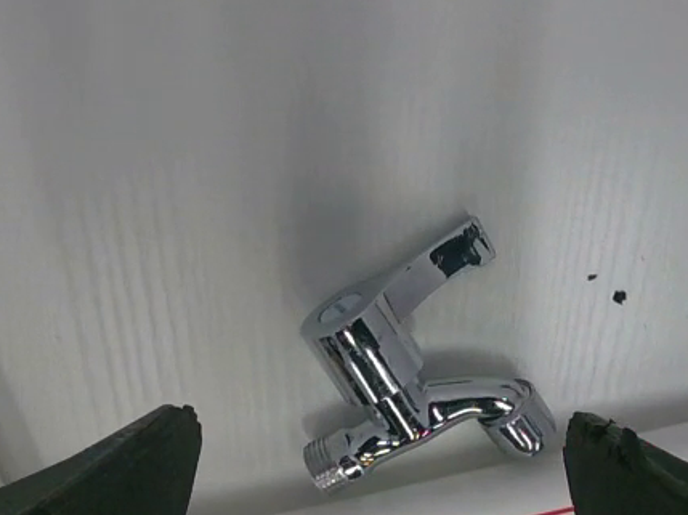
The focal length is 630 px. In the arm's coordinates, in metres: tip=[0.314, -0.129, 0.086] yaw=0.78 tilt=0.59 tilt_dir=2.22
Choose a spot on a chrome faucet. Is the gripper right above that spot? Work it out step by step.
Chrome faucet: pixel (358, 336)
Spot straight below the gripper: (368, 364)
Gap right in the image: about -0.003 m
Gap up in the image: about 0.008 m
Image right, in the arm's axes = (cos(yaw), sin(yaw)) = (cos(0.78), sin(0.78)) = (0.711, 0.703)
Image up, in the arm's axes = (-sin(yaw), cos(yaw)) = (-0.703, 0.711)
Move = gap right * image right + gap up * image up = -0.003 * (0.711, 0.703) + 0.008 * (-0.703, 0.711) = (-0.008, 0.004) m
New position = tip + move = (0.314, -0.129) + (-0.008, 0.004) = (0.306, -0.125) m
Distance to move = sqrt((-0.008)^2 + 0.004^2) = 0.009 m
Lined up (within 0.02 m)? 0.009 < 0.02, so yes
